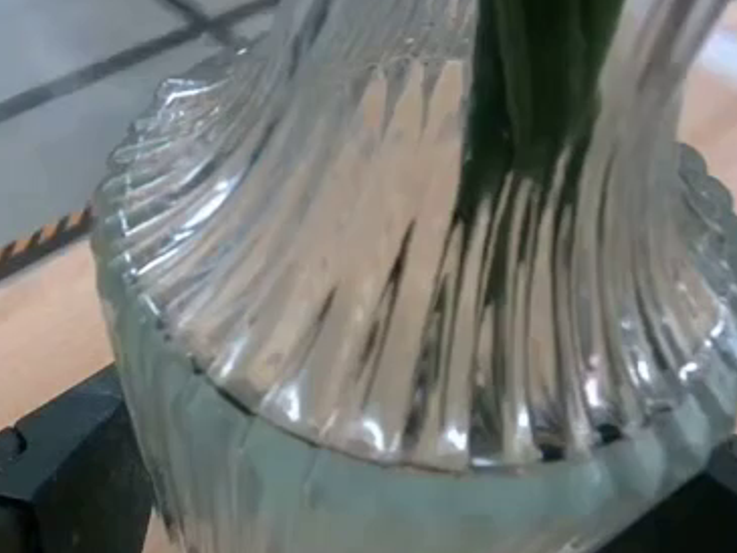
The point at [528, 313] from the point at [354, 378], distance? [cm] about 1.7 centimeters
The point at [23, 227] from the point at [564, 47], distance? [cm] about 159.9 centimeters
The point at [414, 245] from the point at [192, 200], distance? [cm] about 2.5 centimeters
From the camera, how far is the point at [564, 47]? [cm] about 5.9 centimeters
Who's closer to the camera, the point at [23, 227] or the point at [158, 253]? the point at [158, 253]
What distance separates the point at [354, 378] from the camera? [cm] about 6.2 centimeters
Judge whether the point at [192, 200] lies more than 10 centimeters away from the camera. Answer yes or no. no
The point at [414, 245] — depth? [cm] about 6.3 centimeters
